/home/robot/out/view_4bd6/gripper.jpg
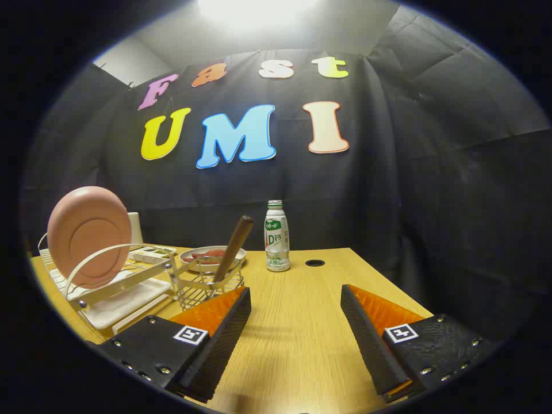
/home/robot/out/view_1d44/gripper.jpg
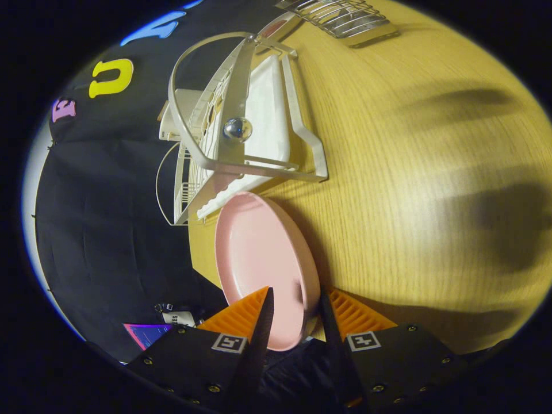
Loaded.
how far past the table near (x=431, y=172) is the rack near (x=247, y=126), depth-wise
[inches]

1.0

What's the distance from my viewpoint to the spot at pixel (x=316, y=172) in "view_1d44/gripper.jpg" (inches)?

5.7

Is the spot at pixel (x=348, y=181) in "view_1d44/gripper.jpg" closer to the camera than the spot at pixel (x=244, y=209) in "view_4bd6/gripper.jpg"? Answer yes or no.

yes

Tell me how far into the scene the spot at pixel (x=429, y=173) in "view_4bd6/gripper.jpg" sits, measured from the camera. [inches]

18.9

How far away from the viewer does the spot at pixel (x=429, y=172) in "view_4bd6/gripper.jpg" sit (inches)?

18.9

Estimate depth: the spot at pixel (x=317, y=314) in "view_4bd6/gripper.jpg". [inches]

8.5

